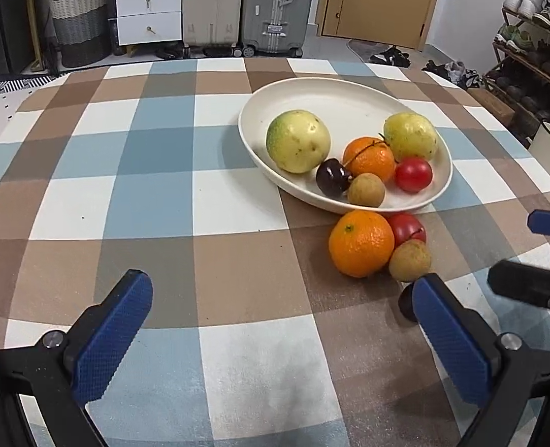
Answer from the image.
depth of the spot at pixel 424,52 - 239.4cm
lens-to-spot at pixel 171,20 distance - 146.0cm
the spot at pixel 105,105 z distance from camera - 35.8cm
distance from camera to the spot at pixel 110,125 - 33.1cm
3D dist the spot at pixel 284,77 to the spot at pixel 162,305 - 38.2cm
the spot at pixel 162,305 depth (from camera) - 20.8cm
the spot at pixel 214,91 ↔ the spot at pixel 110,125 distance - 15.2cm
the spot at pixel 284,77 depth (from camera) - 44.5cm
